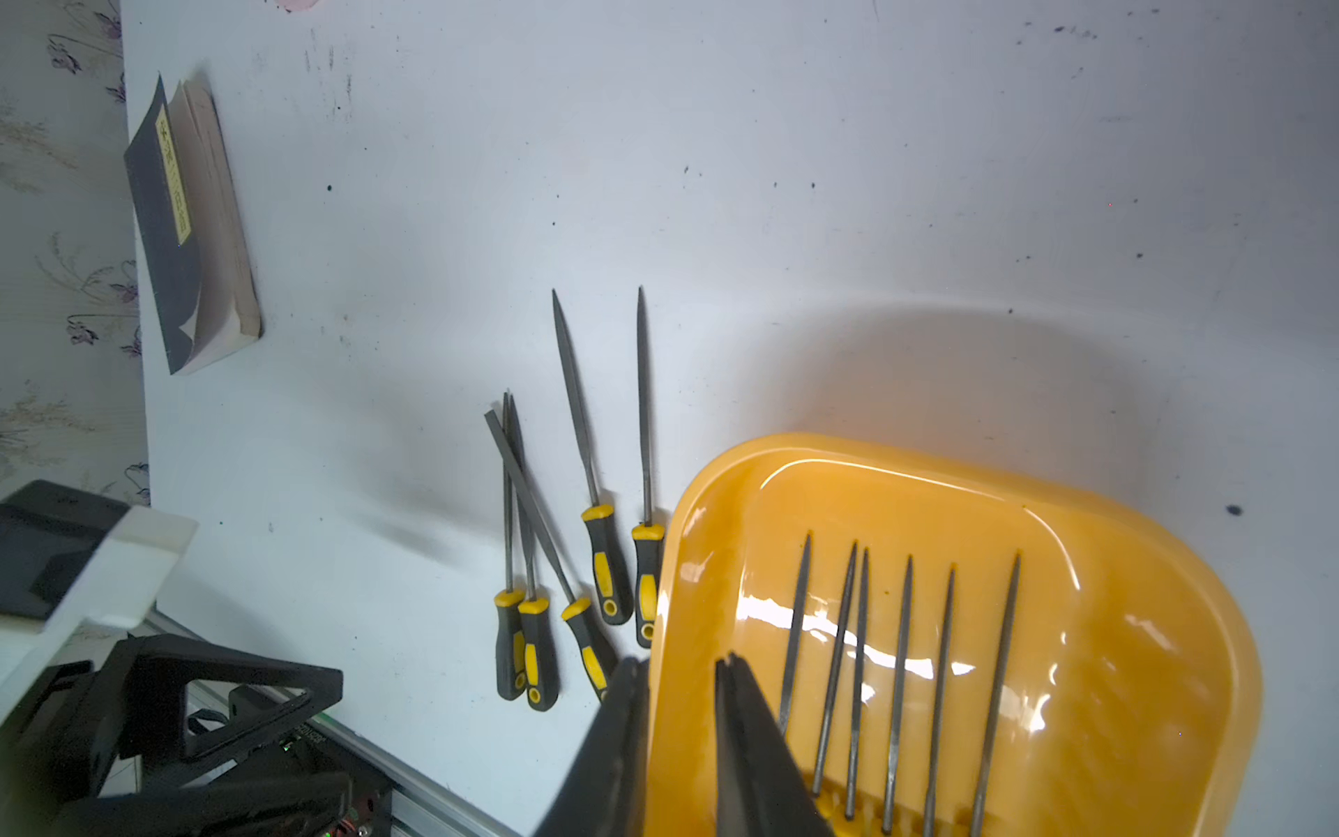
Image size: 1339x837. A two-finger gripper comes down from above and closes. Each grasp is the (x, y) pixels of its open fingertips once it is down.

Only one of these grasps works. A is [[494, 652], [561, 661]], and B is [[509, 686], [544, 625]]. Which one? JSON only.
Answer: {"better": "A", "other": "slips"}

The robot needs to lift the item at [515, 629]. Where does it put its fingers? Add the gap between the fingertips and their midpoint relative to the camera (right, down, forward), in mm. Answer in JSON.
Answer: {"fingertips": [[492, 645], [565, 660]], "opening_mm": 55, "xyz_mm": [-89, 135, 287]}

